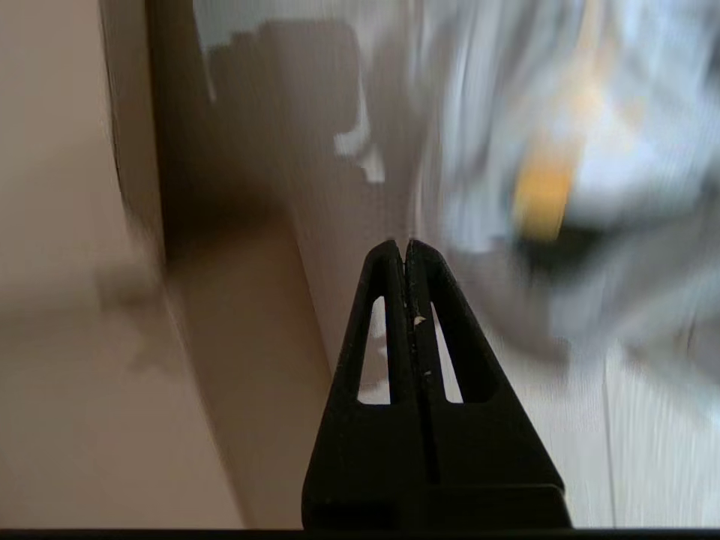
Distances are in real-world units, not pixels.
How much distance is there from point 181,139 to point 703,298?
0.272m

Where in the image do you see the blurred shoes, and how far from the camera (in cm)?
(593, 151), 21.9 cm

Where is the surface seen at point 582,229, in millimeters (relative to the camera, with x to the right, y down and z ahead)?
(107, -19, 232)

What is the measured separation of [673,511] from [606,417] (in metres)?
0.074

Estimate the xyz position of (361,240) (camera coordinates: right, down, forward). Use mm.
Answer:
(1, -15, 253)

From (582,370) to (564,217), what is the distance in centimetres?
8.3

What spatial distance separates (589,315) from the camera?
244mm

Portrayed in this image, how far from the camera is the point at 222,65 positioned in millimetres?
236

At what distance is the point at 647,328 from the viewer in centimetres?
24.1

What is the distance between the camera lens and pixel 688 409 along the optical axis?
0.825 ft

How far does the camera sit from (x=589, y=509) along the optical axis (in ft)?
0.923

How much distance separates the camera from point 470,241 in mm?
243

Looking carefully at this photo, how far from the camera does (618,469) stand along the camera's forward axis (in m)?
0.270

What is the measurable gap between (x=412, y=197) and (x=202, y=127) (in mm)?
113

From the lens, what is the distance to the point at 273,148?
0.246 metres
